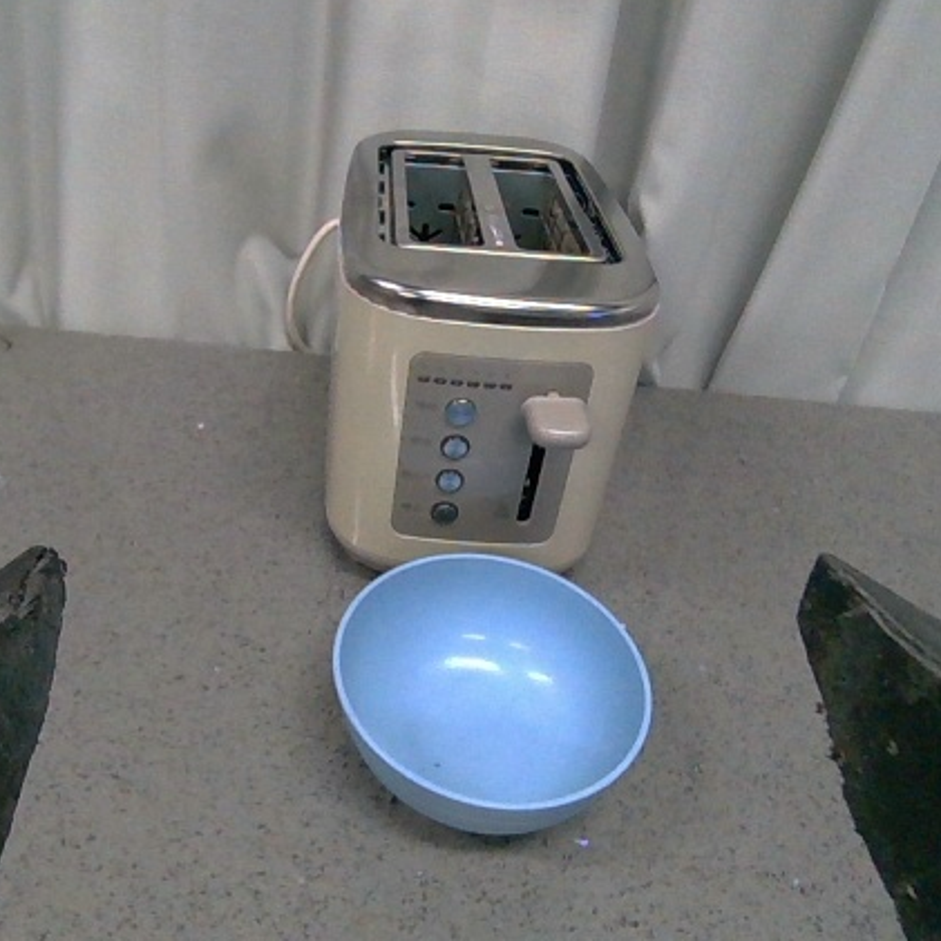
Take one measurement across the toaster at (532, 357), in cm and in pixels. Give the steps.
True span ≈ 14.4 cm
Endpoints: (335, 345), (640, 364)
Apparent span = √((640 - 335)² + (364 - 345)²) = 306 px
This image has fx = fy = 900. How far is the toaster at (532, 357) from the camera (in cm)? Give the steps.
Distance from the camera = focal length × true span / apparent span = 900 × 14.4 / 306 = 42.4 cm
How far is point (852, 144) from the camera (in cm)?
55.0
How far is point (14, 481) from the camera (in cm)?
55.2
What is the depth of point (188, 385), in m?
0.646
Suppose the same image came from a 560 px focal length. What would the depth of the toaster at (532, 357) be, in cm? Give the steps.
Distance from the camera = focal length × true span / apparent span = 560 × 14.4 / 306 = 26.4 cm
